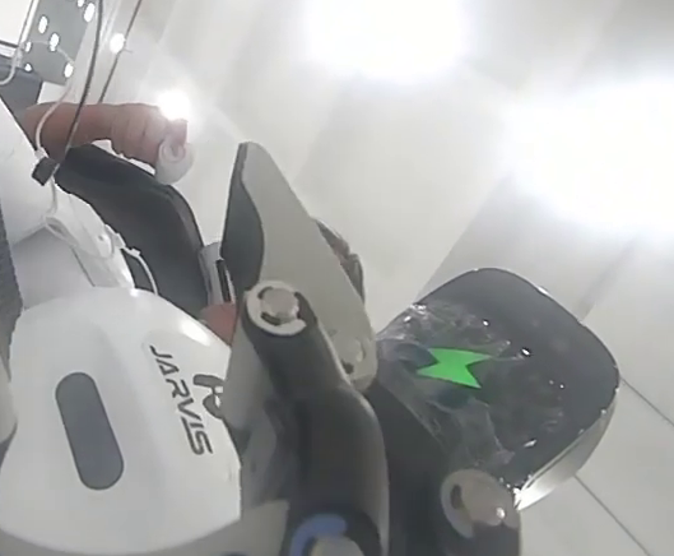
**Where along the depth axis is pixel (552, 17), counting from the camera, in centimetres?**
about 536.4 cm

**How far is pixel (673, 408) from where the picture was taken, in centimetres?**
about 520.0 cm

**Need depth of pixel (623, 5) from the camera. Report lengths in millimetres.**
about 5210 mm

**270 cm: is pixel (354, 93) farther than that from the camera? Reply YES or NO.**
YES

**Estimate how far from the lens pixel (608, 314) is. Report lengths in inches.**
about 214.3 in

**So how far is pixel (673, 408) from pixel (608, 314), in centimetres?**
about 72.4 cm

